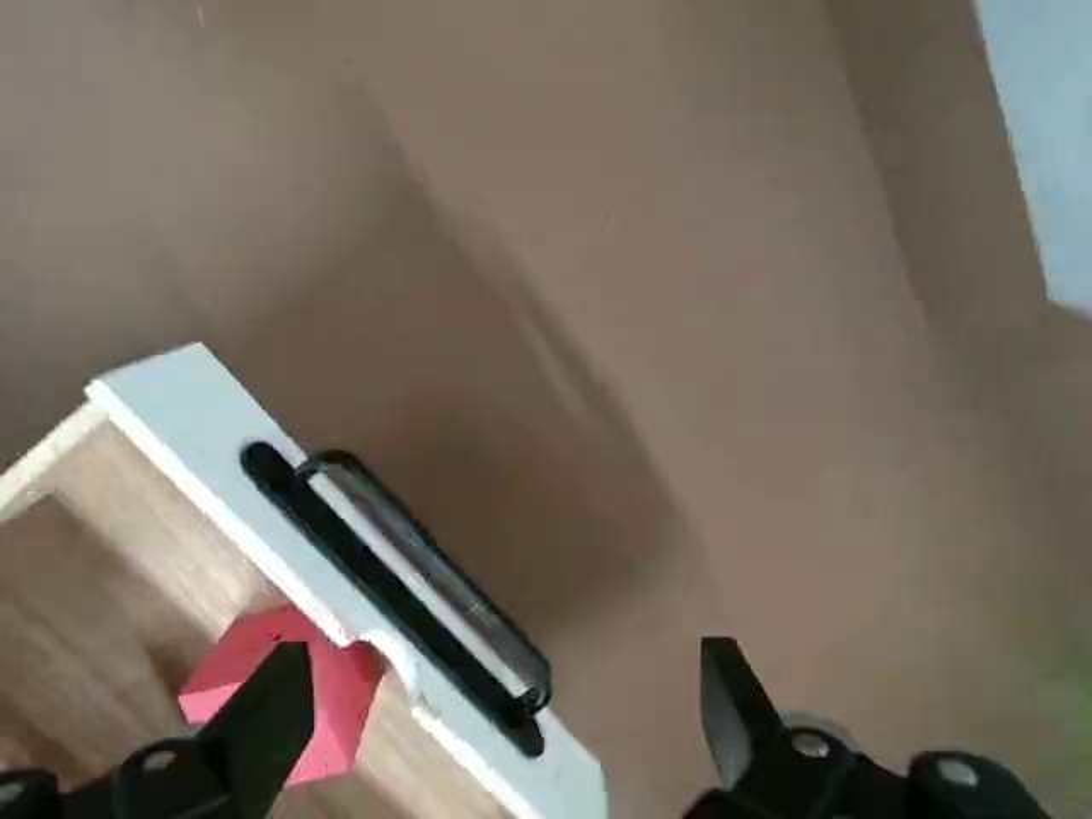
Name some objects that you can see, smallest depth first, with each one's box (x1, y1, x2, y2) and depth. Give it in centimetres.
- white wooden drawer: [0, 345, 607, 819]; 27.3 cm
- pink block: [177, 606, 386, 785]; 32.7 cm

